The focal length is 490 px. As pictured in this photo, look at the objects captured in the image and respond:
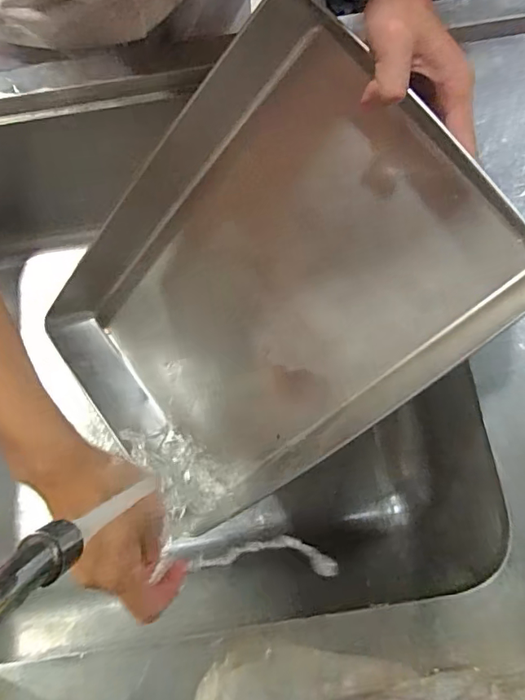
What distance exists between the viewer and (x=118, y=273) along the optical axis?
1.785 ft

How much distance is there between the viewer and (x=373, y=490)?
645 mm

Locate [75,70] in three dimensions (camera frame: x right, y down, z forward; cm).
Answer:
(-19.3, -29.1, 47.1)

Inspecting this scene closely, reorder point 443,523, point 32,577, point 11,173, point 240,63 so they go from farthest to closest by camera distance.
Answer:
point 11,173 → point 443,523 → point 240,63 → point 32,577

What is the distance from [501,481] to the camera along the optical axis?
1.334 ft

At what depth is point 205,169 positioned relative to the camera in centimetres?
45.4

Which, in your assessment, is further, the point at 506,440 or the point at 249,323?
the point at 249,323

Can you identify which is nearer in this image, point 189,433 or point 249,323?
point 249,323

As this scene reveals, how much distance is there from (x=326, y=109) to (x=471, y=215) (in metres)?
0.147

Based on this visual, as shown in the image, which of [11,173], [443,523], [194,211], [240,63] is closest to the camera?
[240,63]

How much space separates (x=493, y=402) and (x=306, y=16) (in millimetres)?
348

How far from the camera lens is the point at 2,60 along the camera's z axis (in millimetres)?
533

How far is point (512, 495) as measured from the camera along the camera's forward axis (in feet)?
1.314

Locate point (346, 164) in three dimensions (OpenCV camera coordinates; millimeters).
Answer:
(70, -157, 383)

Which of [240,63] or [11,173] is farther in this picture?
[11,173]

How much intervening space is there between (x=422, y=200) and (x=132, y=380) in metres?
0.378

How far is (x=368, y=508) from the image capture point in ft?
2.107

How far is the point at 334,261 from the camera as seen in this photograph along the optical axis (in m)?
0.414

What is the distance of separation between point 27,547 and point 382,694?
0.284 meters

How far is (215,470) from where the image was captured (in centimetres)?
56.2

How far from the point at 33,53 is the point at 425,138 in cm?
45.8

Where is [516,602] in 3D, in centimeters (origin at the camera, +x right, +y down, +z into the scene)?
(19.4, 18.7, 39.5)

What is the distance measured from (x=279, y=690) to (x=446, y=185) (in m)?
0.388
